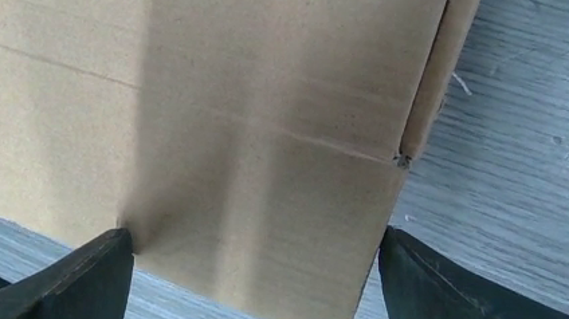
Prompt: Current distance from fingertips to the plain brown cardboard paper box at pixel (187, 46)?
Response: 6 centimetres

